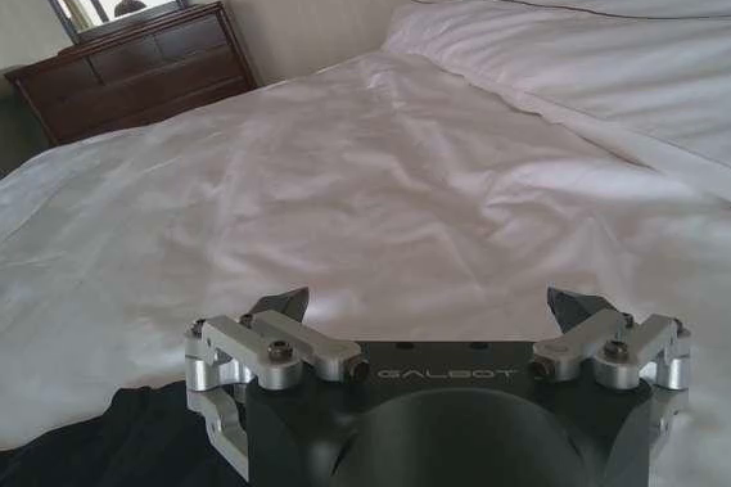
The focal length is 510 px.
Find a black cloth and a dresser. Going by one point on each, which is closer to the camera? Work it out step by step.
Black cloth: pixel (149, 441), depth ≈ 36.0 cm
Dresser: pixel (172, 63), depth ≈ 275.6 cm
Depths: 36.0 < 275.6
Answer: black cloth
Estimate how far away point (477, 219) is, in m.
0.503
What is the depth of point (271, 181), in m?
0.720
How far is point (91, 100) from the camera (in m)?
2.716
